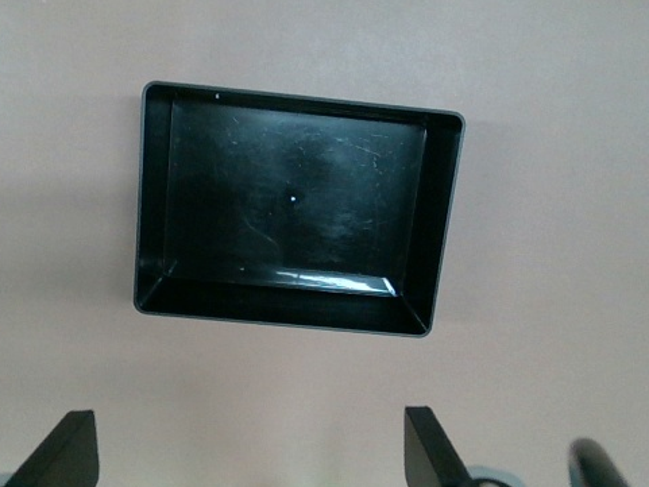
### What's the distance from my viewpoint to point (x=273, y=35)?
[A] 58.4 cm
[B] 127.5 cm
[A] 58.4 cm

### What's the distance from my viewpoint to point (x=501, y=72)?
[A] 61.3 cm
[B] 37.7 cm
[A] 61.3 cm

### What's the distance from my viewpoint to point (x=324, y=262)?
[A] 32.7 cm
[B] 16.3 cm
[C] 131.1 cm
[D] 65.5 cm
[D] 65.5 cm

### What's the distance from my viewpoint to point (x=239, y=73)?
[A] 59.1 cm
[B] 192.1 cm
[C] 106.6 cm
[A] 59.1 cm

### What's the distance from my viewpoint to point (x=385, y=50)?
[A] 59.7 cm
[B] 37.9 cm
[A] 59.7 cm

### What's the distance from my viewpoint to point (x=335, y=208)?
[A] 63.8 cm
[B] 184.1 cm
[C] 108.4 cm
[A] 63.8 cm

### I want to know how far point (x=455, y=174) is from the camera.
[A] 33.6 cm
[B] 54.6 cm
[B] 54.6 cm

